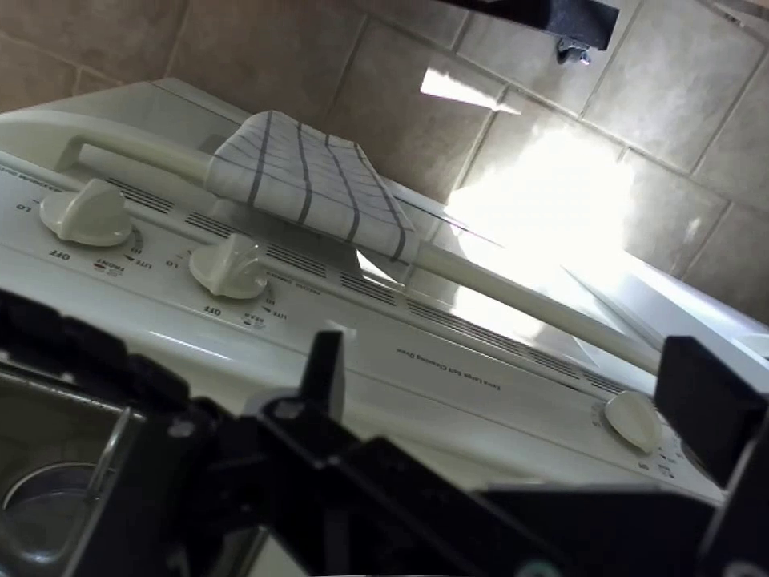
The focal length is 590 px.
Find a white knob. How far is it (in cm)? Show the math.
Position in the image: (84, 215)
Opposite edges: (51, 230), (123, 205)
Size in pixels = √((123 - 51)² + (230 - 205)²) = 76 px
Actual size ≈ 4.3 cm
Depth = focal length × actual size / size in pixels = 590 × 4.3 / 76 = 33.4 cm
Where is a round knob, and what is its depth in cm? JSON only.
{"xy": [629, 411], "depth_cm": 47.0}
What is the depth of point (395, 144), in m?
1.18
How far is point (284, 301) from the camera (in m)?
0.40
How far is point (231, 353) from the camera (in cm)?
32.7
